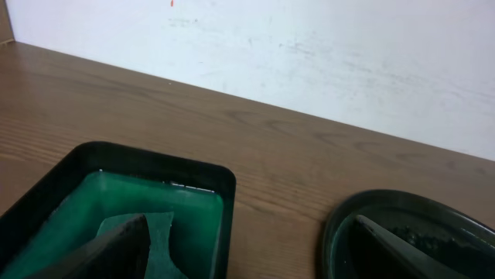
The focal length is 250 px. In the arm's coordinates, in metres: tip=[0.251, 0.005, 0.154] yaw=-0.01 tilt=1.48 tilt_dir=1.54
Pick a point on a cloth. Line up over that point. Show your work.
Cloth: pixel (166, 232)
Where the gripper would land: below the picture
Error right in the picture ≈ -0.045 m
Error up in the picture ≈ 0.093 m
Picture right, in the arm's axes = (cos(yaw), sin(yaw)) = (cos(-0.01), sin(-0.01)) = (1.000, -0.010)
Picture up, in the arm's axes = (-sin(yaw), cos(yaw)) = (0.010, 1.000)
Move = error right · picture right + error up · picture up = -0.045 · (1.000, -0.010) + 0.093 · (0.010, 1.000) = (-0.044, 0.093) m
Target = tip + move = (0.251, 0.005) + (-0.044, 0.093) = (0.207, 0.098) m
Length of the move = √((-0.044)² + 0.093²) = 0.103 m
Lined up before moving (within 0.02 m)? 0.103 ≥ 0.02, so no
